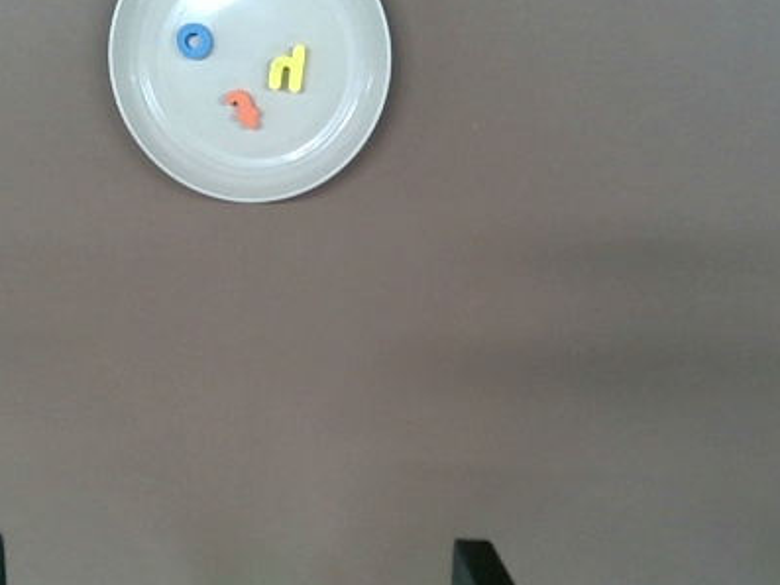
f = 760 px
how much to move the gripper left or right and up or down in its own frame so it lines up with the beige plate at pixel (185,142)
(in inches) The in-plane displacement from the gripper axis to the beige plate at pixel (185,142) amounts to 2.4 in to the left and 4.5 in up.
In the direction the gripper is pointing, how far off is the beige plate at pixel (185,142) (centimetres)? Something like 41.9 cm.
